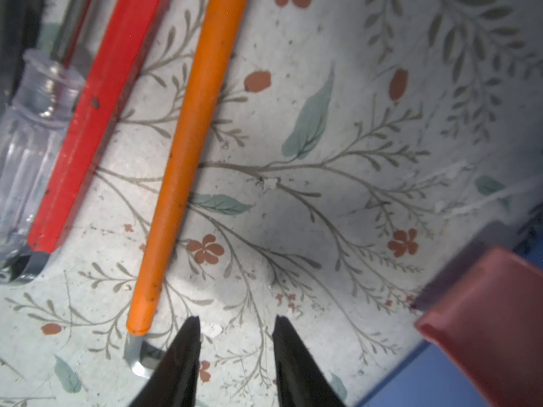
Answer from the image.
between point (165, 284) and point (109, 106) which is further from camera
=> point (165, 284)
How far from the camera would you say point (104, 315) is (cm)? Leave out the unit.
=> 10.4
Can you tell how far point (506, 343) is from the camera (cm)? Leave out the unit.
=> 10.3
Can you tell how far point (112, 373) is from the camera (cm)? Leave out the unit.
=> 11.9
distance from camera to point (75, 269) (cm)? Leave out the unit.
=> 9.3
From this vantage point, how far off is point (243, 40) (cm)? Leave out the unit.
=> 7.4
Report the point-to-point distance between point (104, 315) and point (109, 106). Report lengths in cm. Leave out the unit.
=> 9.5
